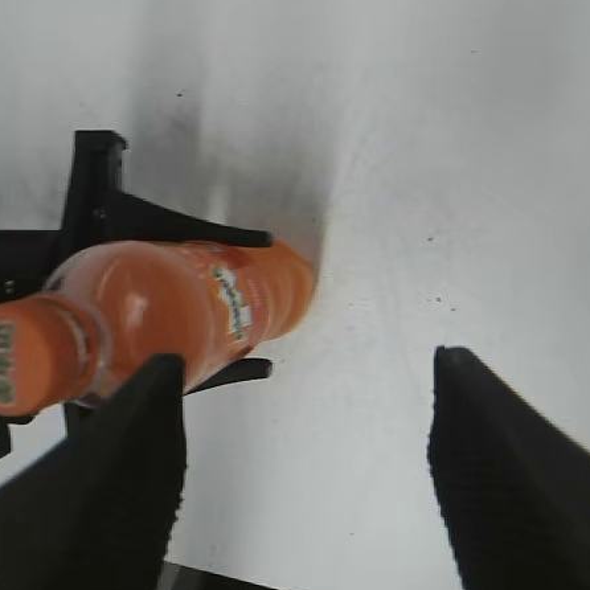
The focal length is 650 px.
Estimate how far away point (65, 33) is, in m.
0.419
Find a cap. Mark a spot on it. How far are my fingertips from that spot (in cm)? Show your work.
Where the fingertips would meet: pixel (308, 401), depth ≈ 12.1 cm
Cap: pixel (28, 355), depth ≈ 16.4 cm
Forward = object depth - fingertip depth = 16.4 - 12.1 = 4.3 cm
Right of the fingertips ≈ -7.1 cm
Down from the fingertips ≈ -0.3 cm
Distance = √(forward² + right² + down²) = √(4.3² + (-7.1)² + (-0.3)²) = 8.3 cm
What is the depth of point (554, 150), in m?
0.353
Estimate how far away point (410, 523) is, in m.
0.384
